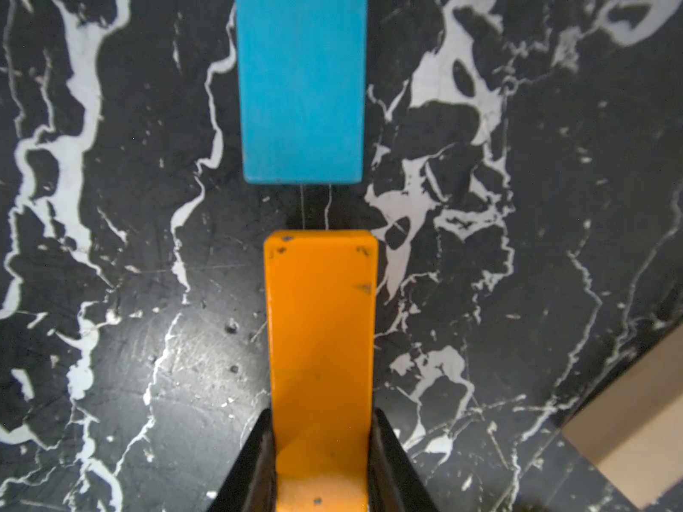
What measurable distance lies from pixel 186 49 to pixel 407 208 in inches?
2.95

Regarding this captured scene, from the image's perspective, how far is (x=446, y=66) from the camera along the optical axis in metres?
0.082

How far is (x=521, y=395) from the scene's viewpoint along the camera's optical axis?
10.4 cm

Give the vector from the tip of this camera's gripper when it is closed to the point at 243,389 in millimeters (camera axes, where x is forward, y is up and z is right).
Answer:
(3, 9, -29)

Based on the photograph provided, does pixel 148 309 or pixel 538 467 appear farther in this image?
pixel 538 467

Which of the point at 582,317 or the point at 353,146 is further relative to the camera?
the point at 582,317

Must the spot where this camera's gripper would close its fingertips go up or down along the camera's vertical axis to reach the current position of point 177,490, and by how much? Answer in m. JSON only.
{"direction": "down", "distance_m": 0.031}

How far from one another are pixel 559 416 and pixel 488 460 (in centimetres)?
2.9

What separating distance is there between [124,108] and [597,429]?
6.84 inches

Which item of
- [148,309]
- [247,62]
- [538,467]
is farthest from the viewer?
[538,467]

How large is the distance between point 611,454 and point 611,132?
0.091 m

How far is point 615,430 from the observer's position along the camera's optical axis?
0.312 ft

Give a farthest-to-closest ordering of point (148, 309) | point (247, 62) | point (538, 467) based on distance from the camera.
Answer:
point (538, 467) → point (148, 309) → point (247, 62)

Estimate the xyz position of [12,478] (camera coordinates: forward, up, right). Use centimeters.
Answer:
(9.8, -7.7, -12.2)

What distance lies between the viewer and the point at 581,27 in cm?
8.3

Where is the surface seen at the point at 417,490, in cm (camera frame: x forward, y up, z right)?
(6.3, -4.8, 1.6)

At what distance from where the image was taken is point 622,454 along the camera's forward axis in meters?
0.092

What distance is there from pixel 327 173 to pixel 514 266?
6.7cm

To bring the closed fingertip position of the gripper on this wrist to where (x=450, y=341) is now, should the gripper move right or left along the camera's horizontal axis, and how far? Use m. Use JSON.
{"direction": "right", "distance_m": 0.041}

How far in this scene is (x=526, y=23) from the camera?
8.2cm

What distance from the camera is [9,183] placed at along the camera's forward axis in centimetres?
8.0

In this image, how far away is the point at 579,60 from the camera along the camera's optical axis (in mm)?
85

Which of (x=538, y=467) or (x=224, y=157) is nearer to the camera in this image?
(x=224, y=157)

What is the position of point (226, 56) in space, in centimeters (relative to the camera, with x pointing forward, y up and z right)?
(7.8, 5.1, -3.2)

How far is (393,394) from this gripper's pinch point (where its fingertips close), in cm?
2.5

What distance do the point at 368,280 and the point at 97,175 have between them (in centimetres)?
8.4

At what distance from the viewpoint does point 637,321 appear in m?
0.101
